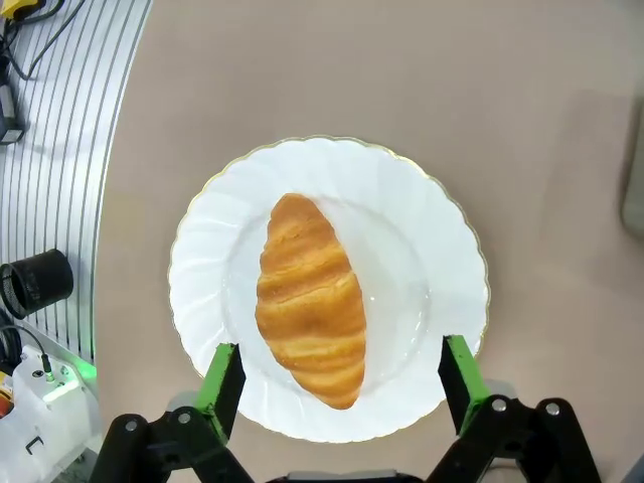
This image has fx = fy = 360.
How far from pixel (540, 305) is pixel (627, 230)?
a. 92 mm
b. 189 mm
a.
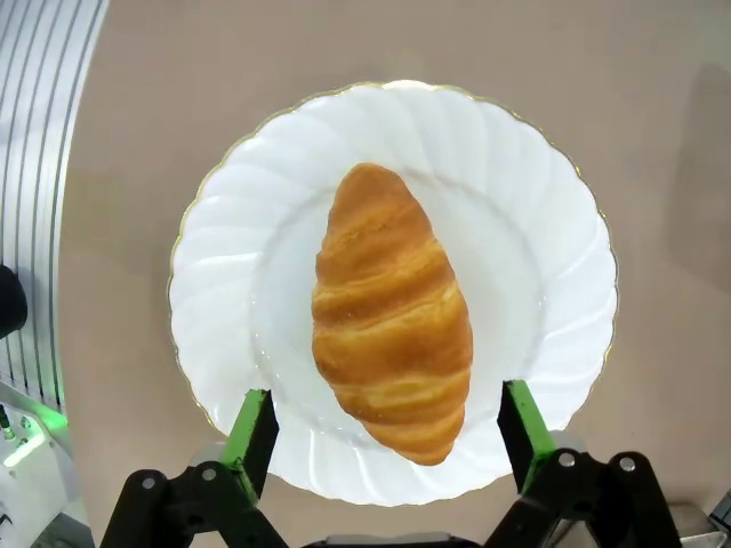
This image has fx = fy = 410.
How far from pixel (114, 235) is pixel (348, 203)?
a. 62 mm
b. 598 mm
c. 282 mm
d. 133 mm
d.
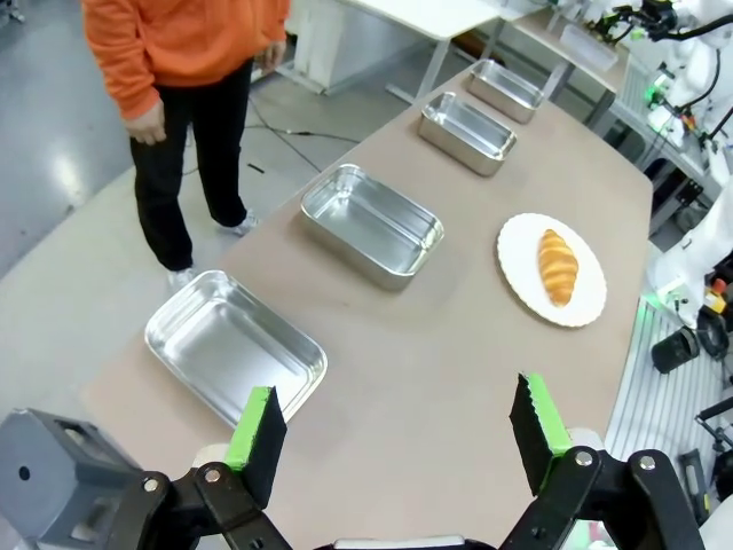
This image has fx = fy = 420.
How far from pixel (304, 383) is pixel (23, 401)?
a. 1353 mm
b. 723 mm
a.
